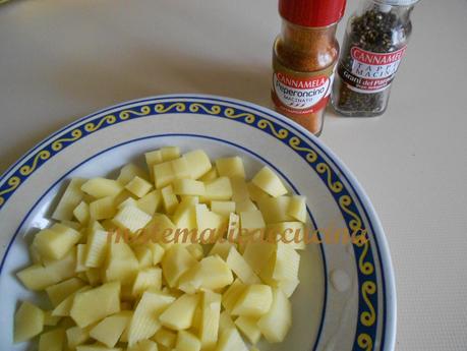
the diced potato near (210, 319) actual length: 32 millimetres
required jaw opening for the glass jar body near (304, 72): 37 millimetres
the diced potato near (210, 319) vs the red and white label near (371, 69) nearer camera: the diced potato
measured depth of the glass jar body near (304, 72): 377 millimetres
